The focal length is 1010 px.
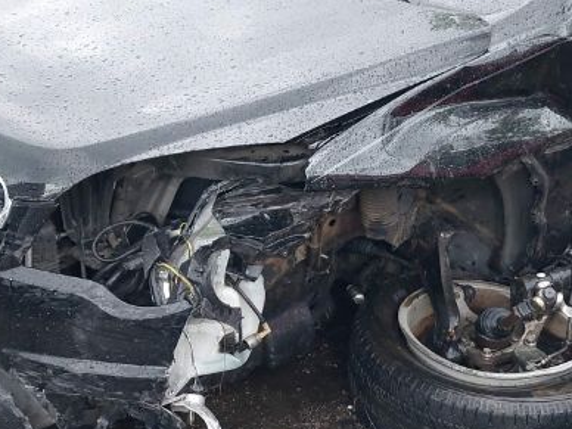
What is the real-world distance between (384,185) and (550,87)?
647mm

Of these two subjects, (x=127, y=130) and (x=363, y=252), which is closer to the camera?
(x=127, y=130)

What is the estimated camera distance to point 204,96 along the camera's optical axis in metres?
2.38

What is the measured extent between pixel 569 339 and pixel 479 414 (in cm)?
52

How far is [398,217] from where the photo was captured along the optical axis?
8.99 feet

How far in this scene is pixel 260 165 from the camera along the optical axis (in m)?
2.36

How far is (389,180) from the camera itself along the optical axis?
8.09 feet

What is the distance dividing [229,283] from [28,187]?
0.56 metres

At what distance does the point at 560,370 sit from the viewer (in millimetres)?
2913

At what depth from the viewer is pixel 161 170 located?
2.37 meters

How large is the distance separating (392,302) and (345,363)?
1.28 ft

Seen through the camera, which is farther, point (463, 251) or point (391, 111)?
point (463, 251)

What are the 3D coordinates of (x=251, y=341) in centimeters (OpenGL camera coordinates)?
(-9, -32, -262)

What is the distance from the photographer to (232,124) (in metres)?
2.34

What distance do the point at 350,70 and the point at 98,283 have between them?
30.9 inches

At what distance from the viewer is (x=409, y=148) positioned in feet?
8.19

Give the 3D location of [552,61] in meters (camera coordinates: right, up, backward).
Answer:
(0.74, 0.42, -2.73)

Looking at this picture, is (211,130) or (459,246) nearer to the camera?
(211,130)

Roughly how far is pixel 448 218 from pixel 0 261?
1.24 metres

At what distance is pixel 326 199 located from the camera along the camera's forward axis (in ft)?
8.10

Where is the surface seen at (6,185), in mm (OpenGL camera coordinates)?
(-600, 66, -2247)
